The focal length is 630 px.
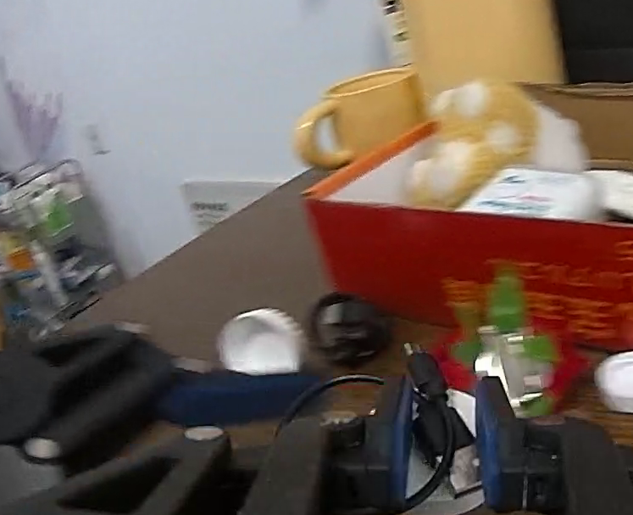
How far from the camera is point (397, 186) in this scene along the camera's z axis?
389 mm

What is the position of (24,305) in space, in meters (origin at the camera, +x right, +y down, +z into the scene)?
(-1.017, 0.164, 2.013)

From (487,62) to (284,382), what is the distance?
15.69 inches

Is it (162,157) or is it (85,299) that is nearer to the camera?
(162,157)

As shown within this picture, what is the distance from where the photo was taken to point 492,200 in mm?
307

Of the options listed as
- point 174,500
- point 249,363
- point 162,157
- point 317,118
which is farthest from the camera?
point 162,157

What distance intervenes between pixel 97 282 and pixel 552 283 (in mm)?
1839

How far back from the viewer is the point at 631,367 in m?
0.23

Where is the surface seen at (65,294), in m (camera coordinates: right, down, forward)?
(-0.785, 0.116, 1.851)

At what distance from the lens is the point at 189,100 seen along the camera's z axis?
127.9 centimetres

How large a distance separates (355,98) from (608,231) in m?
0.40

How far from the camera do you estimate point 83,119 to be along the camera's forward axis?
165.9 centimetres

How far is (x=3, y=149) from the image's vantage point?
228.2 centimetres

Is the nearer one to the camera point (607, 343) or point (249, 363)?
point (607, 343)

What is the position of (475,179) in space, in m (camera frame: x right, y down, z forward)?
(0.091, -0.045, 0.352)

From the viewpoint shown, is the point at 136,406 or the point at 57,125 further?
the point at 57,125

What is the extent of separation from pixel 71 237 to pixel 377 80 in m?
1.45

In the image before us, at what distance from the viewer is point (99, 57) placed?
1.46 meters

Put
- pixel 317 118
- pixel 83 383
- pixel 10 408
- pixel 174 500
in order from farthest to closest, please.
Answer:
pixel 317 118 > pixel 83 383 > pixel 10 408 > pixel 174 500

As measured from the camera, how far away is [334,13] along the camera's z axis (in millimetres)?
925

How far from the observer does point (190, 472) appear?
80 millimetres

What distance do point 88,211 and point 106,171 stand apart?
20.2 cm

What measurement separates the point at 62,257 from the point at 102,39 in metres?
0.70
